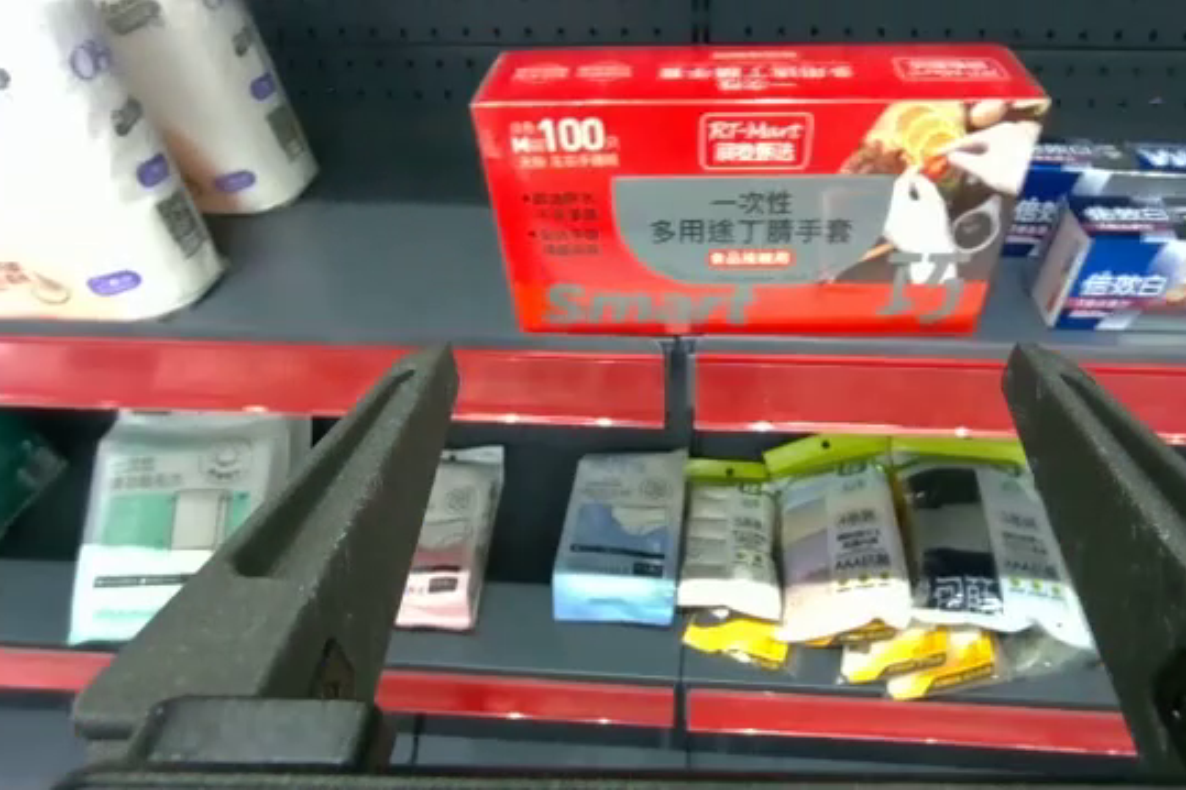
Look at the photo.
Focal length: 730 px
**Question:** Compared with the spot now at the image centre, does the tall tissue pack at pixel (185, 42) slip out of the picture earlier or later when the camera turns left?
**Answer:** later

**Question:** Suppose the lens is sharp at the distance of the white pack at pixel (460, 513). Is the tall tissue pack at pixel (185, 42) blurry from being in front of the focus or behind the focus?
**Answer:** in front of the focus

**Question:** Packing a shelf left to right in the order shown in the photo, does the tall tissue pack at pixel (185, 42) go in after or before the white pack at pixel (460, 513)?
**Answer:** before

**Question:** Should the photographer's focus distance for the tall tissue pack at pixel (185, 42) be set farther or nearer compared with that for the white pack at pixel (460, 513)?
**Answer:** nearer

